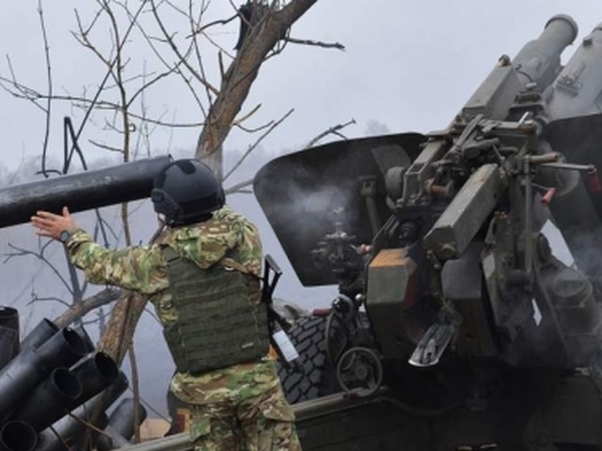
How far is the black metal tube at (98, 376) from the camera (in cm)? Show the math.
Endpoints: (75, 399), (120, 371)
Actual size: about 22.9 cm
Size in the image = sqrt((120 - 75)^2 + (399 - 371)^2) = 53 px
Focal length: about 1540 px
Distance from the camera = focal length * actual size / size in the image = 1540 * 22.9 / 53 = 665.4 cm
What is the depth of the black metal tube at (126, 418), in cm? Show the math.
Endpoints: (142, 404), (121, 435)
Actual size: about 20.2 cm
Size in the image = sqrt((142 - 121)^2 + (435 - 404)^2) = 37 px
Distance from the camera = focal length * actual size / size in the image = 1540 * 20.2 / 37 = 840.8 cm
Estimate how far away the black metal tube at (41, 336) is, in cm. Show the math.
Endpoints: (50, 319), (20, 350)
Actual size: about 20.5 cm
Size in the image = sqrt((50 - 20)^2 + (350 - 319)^2) = 43 px
Distance from the camera = focal length * actual size / size in the image = 1540 * 20.5 / 43 = 734.2 cm
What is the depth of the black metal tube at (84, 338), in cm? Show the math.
Endpoints: (77, 324), (92, 352)
Actual size: about 15.0 cm
Size in the image = sqrt((92 - 77)^2 + (352 - 324)^2) = 32 px
Distance from the camera = focal length * actual size / size in the image = 1540 * 15.0 / 32 = 721.9 cm
